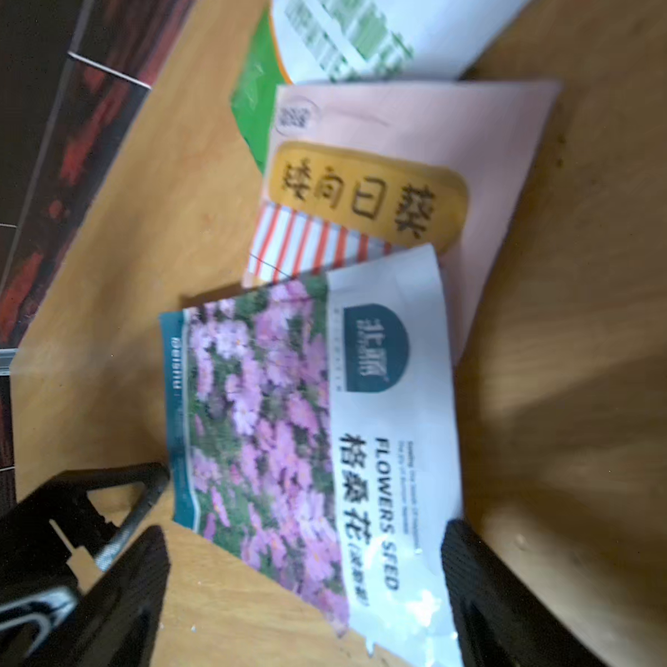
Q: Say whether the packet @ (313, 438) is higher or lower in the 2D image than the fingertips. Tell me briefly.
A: In the 2D image, the packet @ (313, 438) appears higher than the fingertips.
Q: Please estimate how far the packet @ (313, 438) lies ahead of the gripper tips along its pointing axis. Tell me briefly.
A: Roughly 0.039 metres ahead of the tips.
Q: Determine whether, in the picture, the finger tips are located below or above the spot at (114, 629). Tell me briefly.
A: The finger tips appear above the spot at (114, 629) in the picture.
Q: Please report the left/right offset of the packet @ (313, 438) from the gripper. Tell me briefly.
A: Best guess: 0.006 metres to the right.
